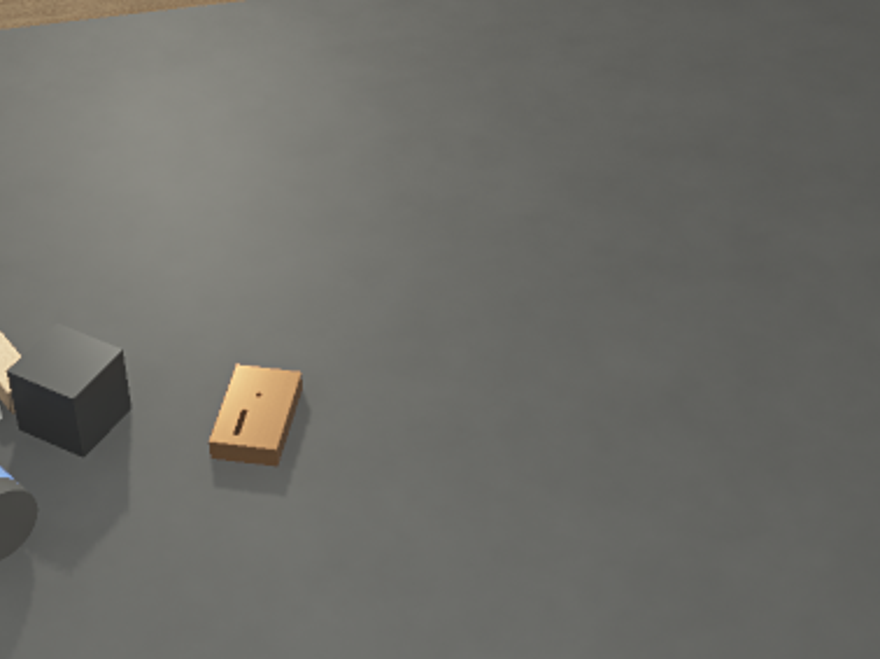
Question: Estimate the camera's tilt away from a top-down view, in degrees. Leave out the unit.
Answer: 49

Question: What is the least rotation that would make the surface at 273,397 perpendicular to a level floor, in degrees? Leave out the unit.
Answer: 90

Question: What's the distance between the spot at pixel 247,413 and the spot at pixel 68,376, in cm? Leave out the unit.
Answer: 11.9

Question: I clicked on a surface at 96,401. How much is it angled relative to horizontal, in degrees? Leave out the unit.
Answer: 90

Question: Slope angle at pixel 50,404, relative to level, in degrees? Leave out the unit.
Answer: 89

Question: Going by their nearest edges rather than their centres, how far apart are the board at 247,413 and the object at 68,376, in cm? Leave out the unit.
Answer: 6.4

